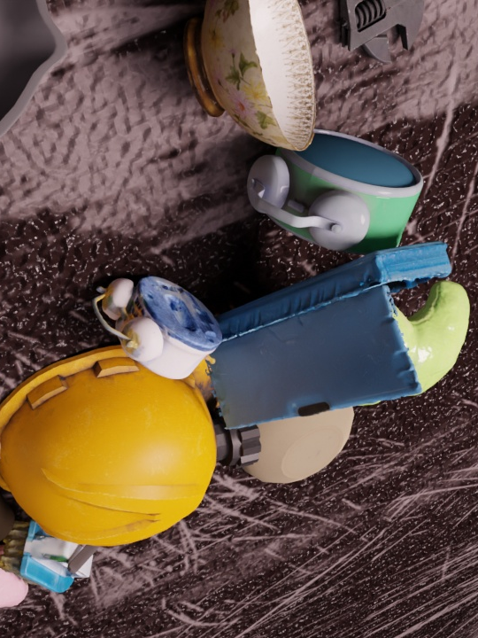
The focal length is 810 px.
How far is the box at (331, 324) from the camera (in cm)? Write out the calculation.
Edge pixels: (219, 317), (450, 273)
Actual size ≈ 20.0 cm
Apparent size = √((450 − 219)² + (317 − 273)²) = 235 px
Depth = focal length × actual size / apparent size = 810 × 20.0 / 235 = 68.9 cm
